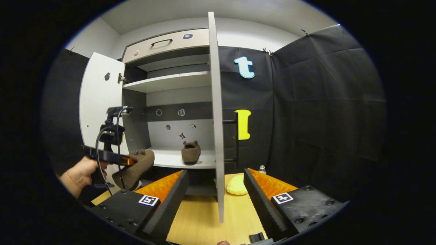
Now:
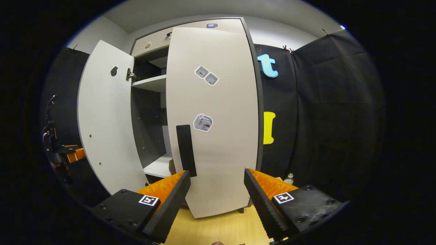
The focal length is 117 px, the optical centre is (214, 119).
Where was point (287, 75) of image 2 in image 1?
[263, 76]
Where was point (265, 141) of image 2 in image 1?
[240, 137]
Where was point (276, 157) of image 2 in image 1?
[253, 152]
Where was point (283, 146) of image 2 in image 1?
[260, 142]
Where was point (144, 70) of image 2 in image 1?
[133, 73]
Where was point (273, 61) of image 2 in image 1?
[250, 63]
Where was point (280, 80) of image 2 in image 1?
[257, 80]
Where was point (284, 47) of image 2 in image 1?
[264, 49]
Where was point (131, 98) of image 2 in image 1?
[121, 98]
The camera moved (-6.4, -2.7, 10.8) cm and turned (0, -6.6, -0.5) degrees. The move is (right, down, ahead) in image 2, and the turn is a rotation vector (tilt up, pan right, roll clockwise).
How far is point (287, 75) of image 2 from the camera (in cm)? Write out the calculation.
Match in image 1: (263, 76)
Lens distortion: too large to triangulate
Depth by eye ≈ 92.5 cm
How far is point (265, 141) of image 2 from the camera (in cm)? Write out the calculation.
Match in image 1: (240, 137)
Lens distortion: too large to triangulate
Depth by eye ≈ 97.5 cm
